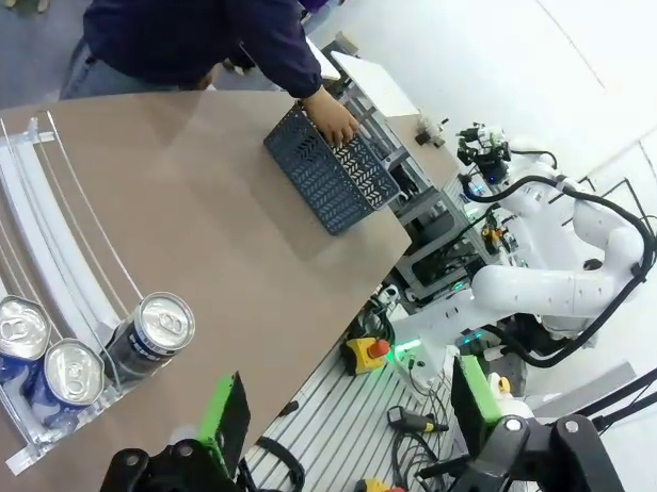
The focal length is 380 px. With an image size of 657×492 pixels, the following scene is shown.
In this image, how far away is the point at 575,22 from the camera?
2.919 metres

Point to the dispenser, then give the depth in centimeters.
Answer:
(50, 220), 39.9 centimeters

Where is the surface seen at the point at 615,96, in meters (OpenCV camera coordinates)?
(2.941, -1.603, 2.994)

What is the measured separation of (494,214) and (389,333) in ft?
7.648

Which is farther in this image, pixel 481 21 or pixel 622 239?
pixel 481 21

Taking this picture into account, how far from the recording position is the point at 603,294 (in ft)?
2.320

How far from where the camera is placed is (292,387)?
0.560 meters

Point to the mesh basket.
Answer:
(332, 178)

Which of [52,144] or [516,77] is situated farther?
[516,77]

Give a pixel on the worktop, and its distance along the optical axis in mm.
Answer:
(237, 258), 623 mm

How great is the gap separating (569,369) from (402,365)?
3.309 metres

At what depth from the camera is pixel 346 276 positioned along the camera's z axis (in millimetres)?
830

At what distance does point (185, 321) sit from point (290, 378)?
0.288m

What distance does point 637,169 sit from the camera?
3.135 metres

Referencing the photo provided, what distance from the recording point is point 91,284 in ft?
1.330

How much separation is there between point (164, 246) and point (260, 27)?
429 millimetres

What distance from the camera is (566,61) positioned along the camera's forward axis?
313.6cm

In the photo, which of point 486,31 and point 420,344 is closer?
point 420,344

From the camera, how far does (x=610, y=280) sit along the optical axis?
702 mm

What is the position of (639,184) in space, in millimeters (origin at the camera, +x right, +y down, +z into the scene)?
(3332, -716, 3170)
